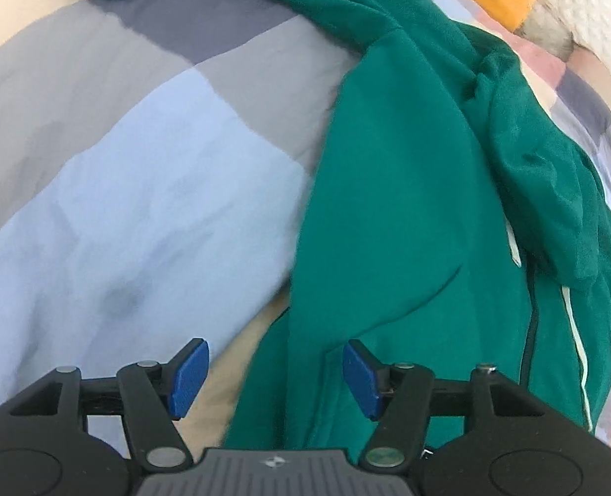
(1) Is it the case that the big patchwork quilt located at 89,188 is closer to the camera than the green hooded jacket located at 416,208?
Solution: yep
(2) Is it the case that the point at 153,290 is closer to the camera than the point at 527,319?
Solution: yep
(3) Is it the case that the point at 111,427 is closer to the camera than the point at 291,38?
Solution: yep
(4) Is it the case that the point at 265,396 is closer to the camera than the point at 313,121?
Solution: yep
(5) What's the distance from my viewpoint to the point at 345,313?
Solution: 8.0 inches
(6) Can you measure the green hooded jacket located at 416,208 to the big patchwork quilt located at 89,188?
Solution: 9.0 inches
